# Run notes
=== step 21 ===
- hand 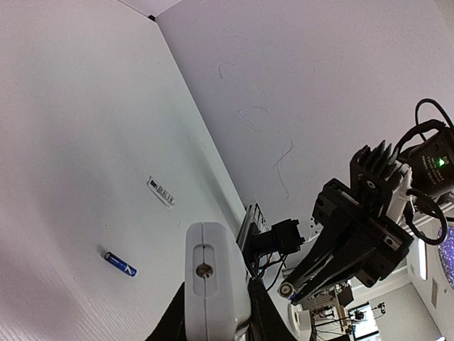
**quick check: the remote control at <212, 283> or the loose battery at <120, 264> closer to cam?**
The remote control.

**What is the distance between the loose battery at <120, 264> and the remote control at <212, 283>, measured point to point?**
215 mm.

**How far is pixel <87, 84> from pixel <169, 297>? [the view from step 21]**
326 mm.

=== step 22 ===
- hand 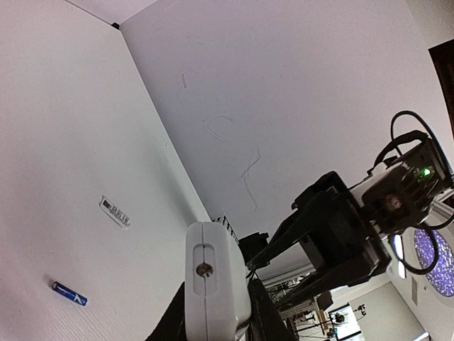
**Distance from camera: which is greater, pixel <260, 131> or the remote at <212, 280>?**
Pixel <260, 131>.

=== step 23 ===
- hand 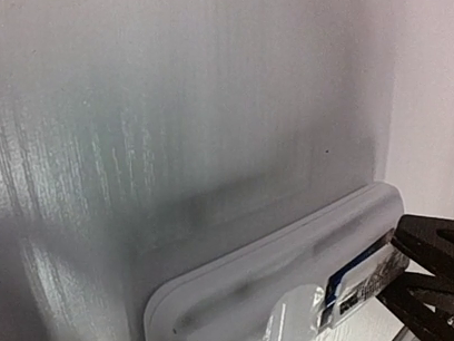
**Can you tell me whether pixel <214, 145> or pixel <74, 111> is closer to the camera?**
Pixel <74, 111>.

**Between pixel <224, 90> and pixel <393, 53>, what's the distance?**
110 mm.

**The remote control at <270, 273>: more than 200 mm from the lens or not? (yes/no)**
No.

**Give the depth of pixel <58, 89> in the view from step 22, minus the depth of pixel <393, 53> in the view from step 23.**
151 mm.

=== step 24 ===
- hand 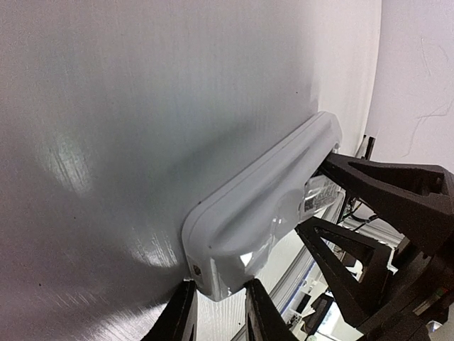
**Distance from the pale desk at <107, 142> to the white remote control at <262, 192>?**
61 mm.

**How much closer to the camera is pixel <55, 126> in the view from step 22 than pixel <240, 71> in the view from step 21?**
432 mm.

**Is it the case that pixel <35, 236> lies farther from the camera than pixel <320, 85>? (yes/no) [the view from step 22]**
No.

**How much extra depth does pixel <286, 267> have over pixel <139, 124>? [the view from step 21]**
415 mm.

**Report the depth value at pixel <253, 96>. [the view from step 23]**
103 mm.

